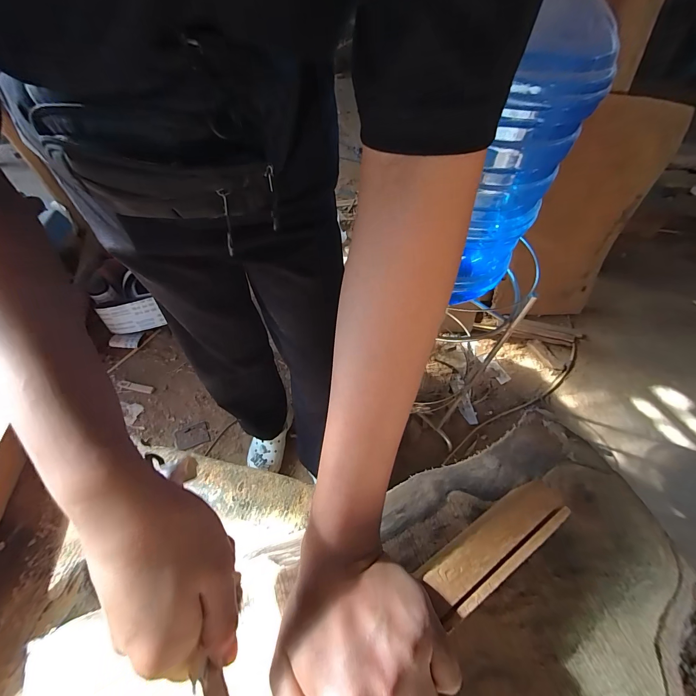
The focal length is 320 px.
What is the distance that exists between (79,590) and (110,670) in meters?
0.068

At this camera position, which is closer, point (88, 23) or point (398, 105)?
point (398, 105)

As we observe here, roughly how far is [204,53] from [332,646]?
36.2 cm

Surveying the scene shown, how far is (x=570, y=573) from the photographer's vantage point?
9.46 inches

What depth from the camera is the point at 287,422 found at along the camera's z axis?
983mm

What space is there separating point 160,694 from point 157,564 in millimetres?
129

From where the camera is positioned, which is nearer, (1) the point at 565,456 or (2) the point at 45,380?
(2) the point at 45,380

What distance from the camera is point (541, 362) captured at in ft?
3.963

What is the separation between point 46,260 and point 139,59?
0.143m

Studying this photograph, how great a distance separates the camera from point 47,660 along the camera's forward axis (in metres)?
0.209

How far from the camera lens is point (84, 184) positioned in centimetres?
25.2

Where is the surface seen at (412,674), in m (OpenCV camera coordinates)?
(0.031, 0.155, 0.154)

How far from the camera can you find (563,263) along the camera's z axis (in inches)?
50.51

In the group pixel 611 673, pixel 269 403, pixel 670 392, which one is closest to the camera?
pixel 611 673

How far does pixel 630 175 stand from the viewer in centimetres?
107.4

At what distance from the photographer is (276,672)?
16.0 cm

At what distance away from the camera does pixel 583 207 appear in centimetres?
119.2

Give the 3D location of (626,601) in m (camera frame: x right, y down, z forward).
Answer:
(0.197, 0.179, 0.229)

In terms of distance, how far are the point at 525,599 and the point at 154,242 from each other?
473 mm

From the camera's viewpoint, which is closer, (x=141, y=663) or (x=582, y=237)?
(x=141, y=663)

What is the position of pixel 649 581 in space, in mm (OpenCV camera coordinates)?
(220, 170, 236)

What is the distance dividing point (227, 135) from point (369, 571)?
0.308 metres

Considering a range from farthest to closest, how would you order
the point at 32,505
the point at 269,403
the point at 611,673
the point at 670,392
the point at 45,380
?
the point at 670,392 > the point at 269,403 > the point at 32,505 > the point at 611,673 > the point at 45,380
